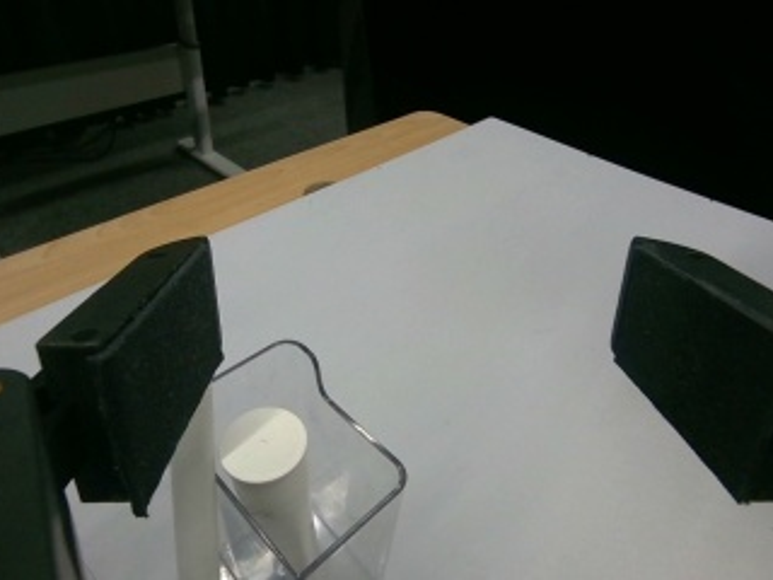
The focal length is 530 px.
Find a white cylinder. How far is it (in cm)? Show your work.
Position in the image: (264, 445)
Edge pixels: (235, 491), (307, 486)
Apparent size = √((307 - 235)² + (491 - 486)²) = 72 px
True size ≈ 2.3 cm
Distance from the camera = focal length × true size / apparent size = 530 × 2.3 / 72 = 16.9 cm
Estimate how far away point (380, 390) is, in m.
0.297
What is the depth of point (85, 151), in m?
1.916
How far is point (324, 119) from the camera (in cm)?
223.0
